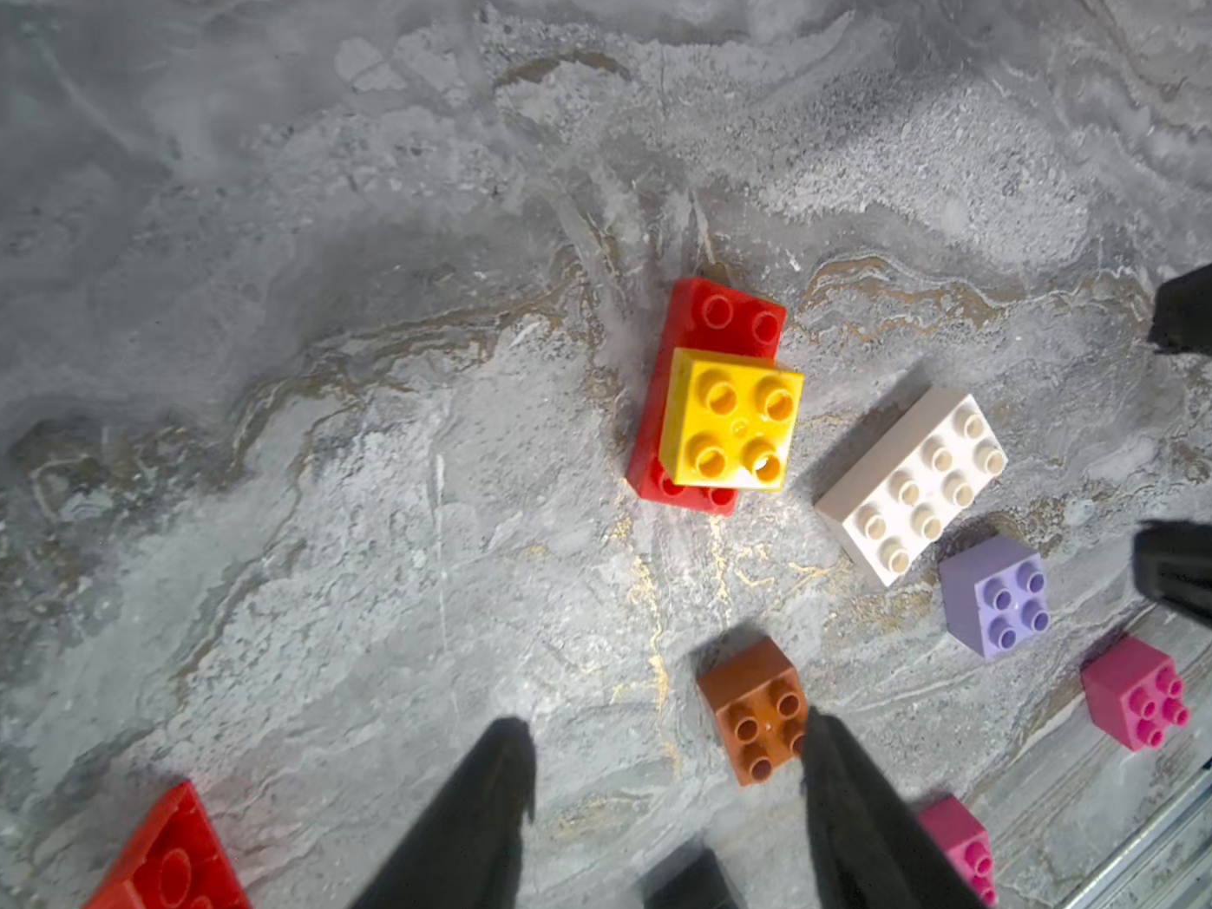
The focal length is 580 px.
The yellow brick at <731, 400> and the orange brick at <755, 696> sit about 0.103 m from each other.
To grasp the orange brick at <755, 696>, the gripper must open about 0.031 m.
To grasp the yellow brick at <731, 400>, the gripper must open about 0.035 m.
Of the yellow brick at <731, 400> and the orange brick at <755, 696>, the more distant from the viewpoint is the orange brick.
